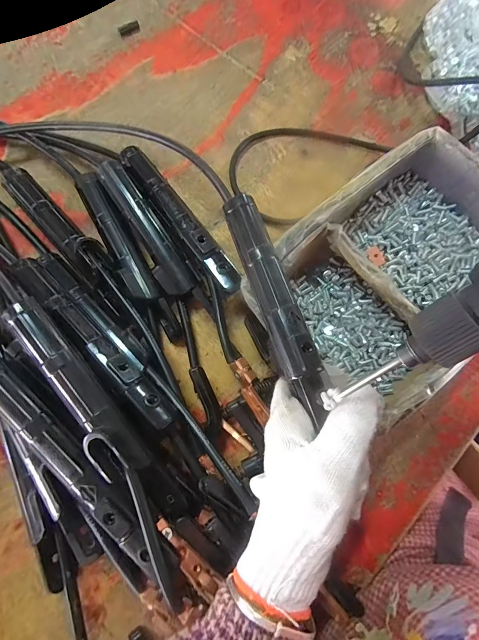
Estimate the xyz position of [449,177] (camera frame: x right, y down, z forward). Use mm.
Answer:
(210, -142, 338)

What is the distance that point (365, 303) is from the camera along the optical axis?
0.320 metres

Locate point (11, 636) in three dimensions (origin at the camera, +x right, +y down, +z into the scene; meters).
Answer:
(-0.183, 0.253, 0.271)

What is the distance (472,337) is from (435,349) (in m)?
0.016

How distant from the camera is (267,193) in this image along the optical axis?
14.69 inches

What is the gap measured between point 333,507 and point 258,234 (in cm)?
19.5

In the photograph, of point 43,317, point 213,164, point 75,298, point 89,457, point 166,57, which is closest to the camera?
point 89,457

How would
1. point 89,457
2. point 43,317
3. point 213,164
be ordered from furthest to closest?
point 213,164 → point 43,317 → point 89,457

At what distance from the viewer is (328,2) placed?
0.442 meters

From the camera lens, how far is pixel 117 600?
0.281m

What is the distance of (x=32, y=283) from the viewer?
28.9cm

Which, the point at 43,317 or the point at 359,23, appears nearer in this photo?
the point at 43,317

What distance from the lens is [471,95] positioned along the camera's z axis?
1.222ft

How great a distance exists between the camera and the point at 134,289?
1.032 ft

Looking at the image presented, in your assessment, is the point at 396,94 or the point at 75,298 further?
the point at 396,94

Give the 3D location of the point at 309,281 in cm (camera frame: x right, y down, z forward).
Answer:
(6.8, -3.8, 33.2)

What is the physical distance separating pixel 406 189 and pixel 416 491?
0.299 m

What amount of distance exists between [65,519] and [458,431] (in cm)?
34.5

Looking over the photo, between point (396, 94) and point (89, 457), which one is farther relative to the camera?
point (396, 94)

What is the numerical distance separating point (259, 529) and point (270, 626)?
0.044m

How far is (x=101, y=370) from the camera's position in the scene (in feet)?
0.860

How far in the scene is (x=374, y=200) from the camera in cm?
35.7

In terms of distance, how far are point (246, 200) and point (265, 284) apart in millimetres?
76
